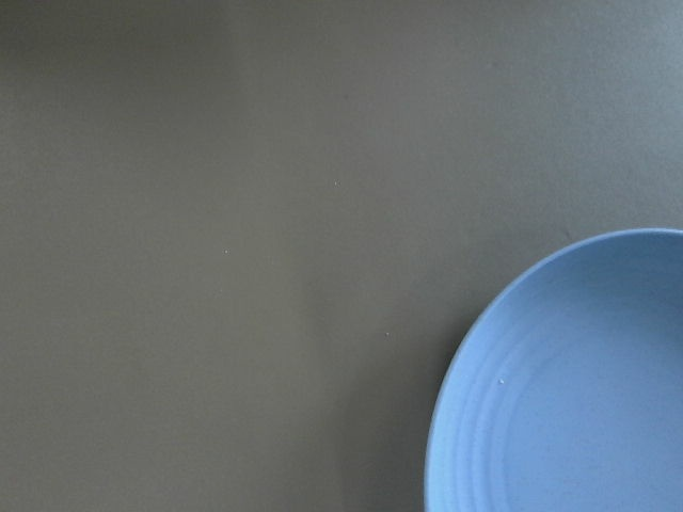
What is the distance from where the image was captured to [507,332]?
0.234 metres

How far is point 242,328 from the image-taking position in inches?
9.06

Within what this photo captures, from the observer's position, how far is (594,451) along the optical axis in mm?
238

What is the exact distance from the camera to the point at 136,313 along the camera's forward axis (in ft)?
0.741

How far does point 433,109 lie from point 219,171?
0.114 meters

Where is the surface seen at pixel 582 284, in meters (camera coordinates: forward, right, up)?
(0.241, 0.117, -0.012)

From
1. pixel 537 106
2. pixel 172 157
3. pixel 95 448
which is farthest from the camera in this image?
pixel 537 106

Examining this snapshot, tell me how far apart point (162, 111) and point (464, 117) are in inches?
5.99

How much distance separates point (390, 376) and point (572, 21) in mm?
219

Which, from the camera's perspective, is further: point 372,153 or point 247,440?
point 372,153

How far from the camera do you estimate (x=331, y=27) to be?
0.259 metres

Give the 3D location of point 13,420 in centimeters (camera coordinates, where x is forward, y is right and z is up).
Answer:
(21.3, -14.2, -7.0)

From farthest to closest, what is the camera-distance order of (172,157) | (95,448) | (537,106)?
(537,106), (172,157), (95,448)

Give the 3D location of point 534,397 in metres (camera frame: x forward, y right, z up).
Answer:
(0.239, 0.092, -0.067)

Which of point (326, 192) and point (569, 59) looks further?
point (569, 59)

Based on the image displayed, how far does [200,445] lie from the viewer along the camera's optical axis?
0.723 feet

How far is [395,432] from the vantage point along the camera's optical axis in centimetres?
23.1

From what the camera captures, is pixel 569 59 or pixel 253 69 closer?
pixel 253 69

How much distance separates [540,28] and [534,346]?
17.3 centimetres

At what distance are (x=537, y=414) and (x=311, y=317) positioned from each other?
11.8 cm

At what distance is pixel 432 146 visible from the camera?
0.835 feet

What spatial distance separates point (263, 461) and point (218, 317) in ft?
0.222

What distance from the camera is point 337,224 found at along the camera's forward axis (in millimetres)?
243
